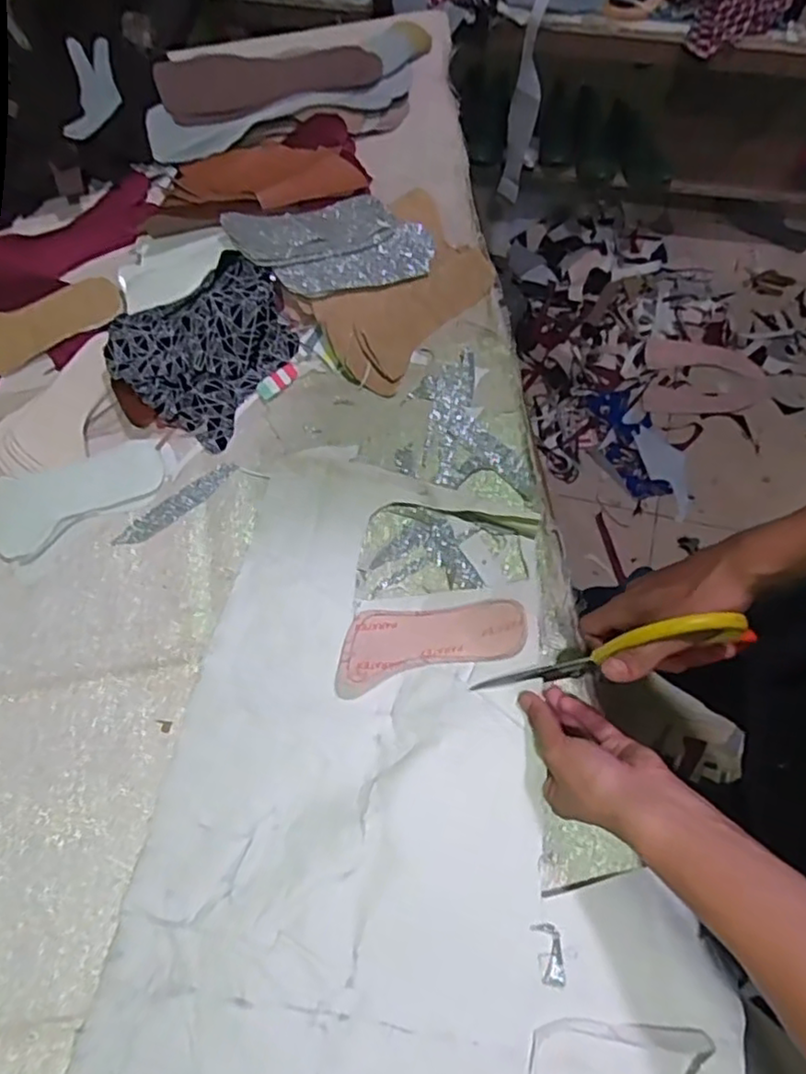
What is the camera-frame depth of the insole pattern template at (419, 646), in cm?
58.2
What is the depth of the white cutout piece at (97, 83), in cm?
74.7
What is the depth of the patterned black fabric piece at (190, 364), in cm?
67.4
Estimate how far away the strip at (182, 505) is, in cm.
65.2
